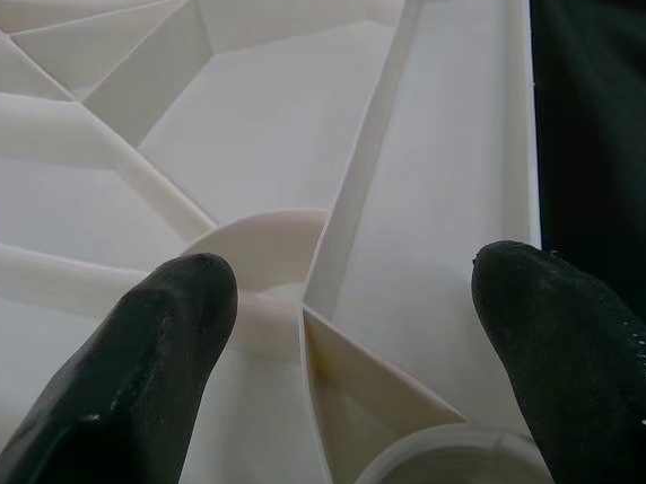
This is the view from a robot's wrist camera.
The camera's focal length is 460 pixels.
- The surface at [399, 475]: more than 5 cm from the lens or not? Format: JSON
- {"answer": true}
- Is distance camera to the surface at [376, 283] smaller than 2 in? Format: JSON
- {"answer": false}
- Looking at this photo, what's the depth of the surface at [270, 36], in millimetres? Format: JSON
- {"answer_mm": 241}
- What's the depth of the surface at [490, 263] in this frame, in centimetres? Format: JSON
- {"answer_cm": 9.5}
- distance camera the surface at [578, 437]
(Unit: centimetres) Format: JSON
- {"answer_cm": 6.6}
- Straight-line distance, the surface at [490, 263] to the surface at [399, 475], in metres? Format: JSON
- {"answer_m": 0.045}
